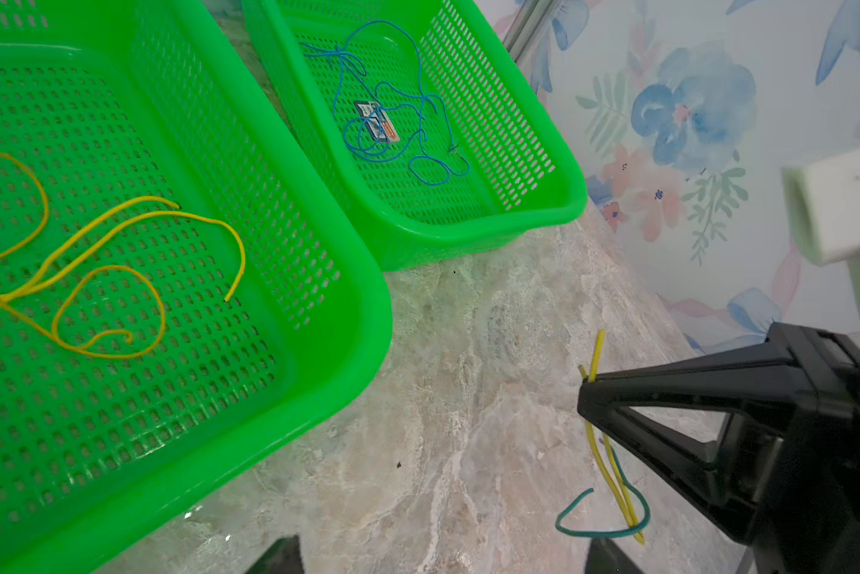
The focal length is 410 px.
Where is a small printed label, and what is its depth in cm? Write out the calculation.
Pixel: (380, 127)
Endpoints: (367, 101), (388, 141)
Apparent size = √((388 - 367)² + (141 - 101)²) = 45 px
Actual size ≈ 5.0 cm
Depth = focal length · actual size / apparent size = 410 · 5.0 / 45 = 45.6 cm
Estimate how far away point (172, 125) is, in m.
0.30
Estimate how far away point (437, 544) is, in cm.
28.1
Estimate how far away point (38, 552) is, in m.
0.13
